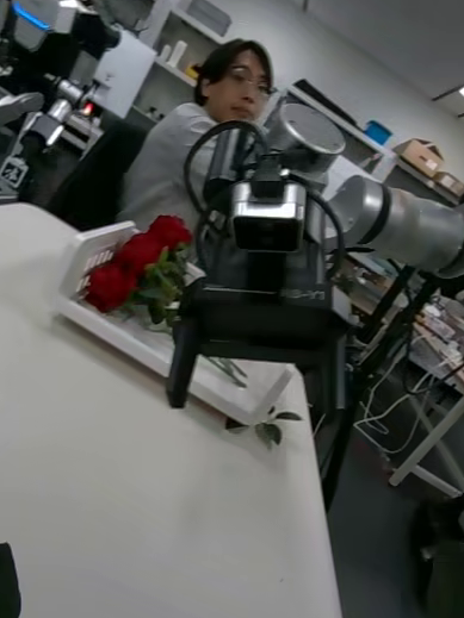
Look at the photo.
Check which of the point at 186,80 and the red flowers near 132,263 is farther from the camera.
the point at 186,80

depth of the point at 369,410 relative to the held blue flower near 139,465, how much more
no held blue flower visible

